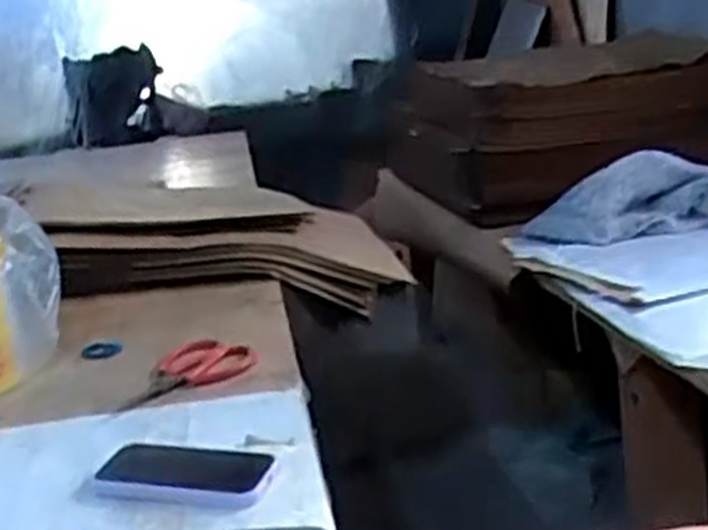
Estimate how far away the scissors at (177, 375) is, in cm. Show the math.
Opposite edges: (119, 406), (255, 365)
True size across the line of sight ~ 15.4 cm
Size in the image = sqrt((255 - 119)**2 + (406 - 365)**2) = 142 px
Focal length ~ 970 px
Distance from the camera = focal length * true size / size in the image = 970 * 15.4 / 142 = 105.2 cm
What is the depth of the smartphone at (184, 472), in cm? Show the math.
Opposite edges: (99, 468), (269, 481)
True size across the line of sight ~ 14.5 cm
Size in the image = sqrt((269 - 99)**2 + (481 - 468)**2) = 170 px
Distance from the camera = focal length * true size / size in the image = 970 * 14.5 / 170 = 82.7 cm
